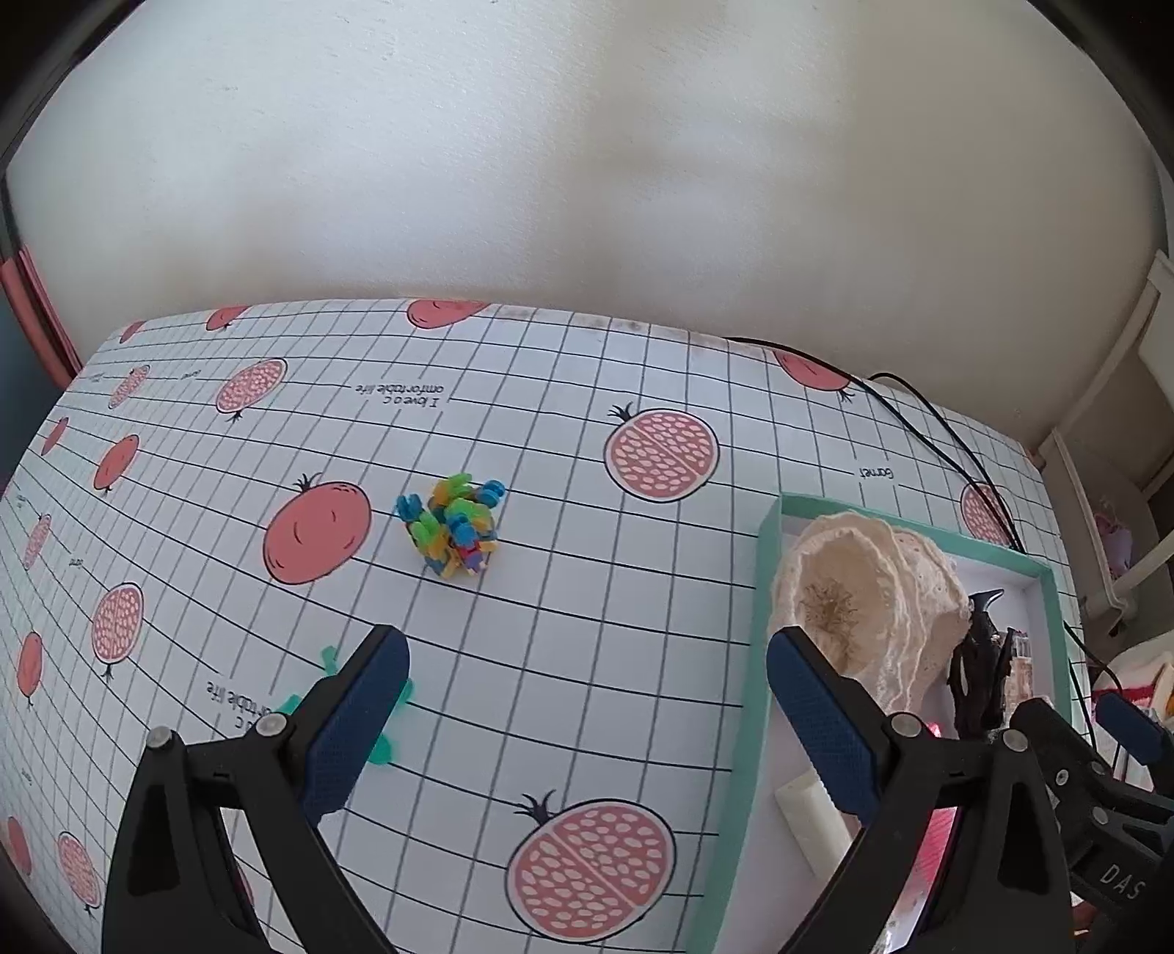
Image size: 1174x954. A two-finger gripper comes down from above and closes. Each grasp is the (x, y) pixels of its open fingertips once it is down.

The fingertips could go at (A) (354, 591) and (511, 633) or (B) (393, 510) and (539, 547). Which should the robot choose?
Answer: B

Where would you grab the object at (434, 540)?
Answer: [[397, 560], [530, 503]]

